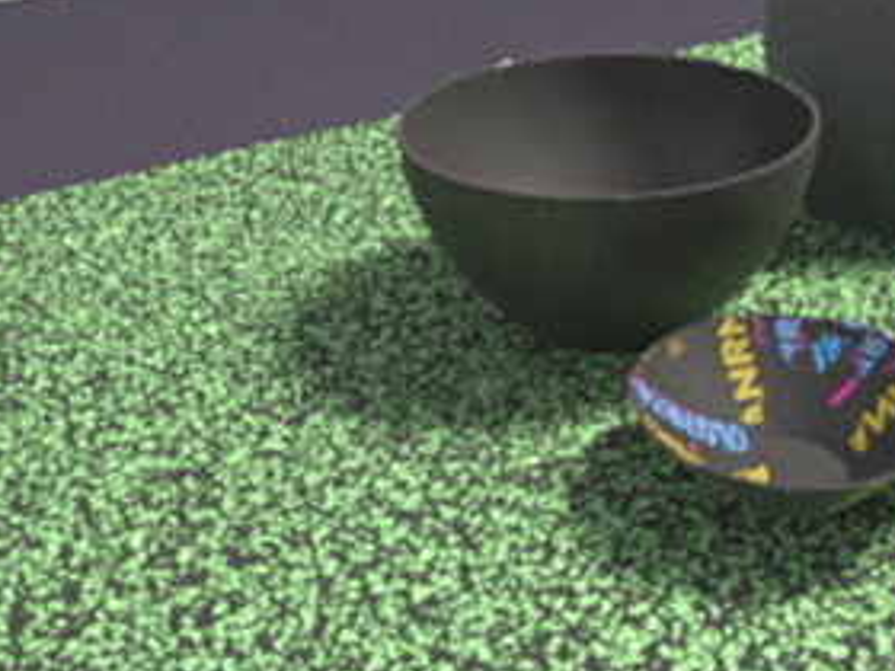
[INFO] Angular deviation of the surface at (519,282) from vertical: 25°
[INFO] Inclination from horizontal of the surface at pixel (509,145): 68°
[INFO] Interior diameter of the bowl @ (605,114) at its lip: 0.154m
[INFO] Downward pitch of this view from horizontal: 30°
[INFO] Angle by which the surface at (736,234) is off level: 75°
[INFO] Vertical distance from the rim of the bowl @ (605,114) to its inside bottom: 0.079m
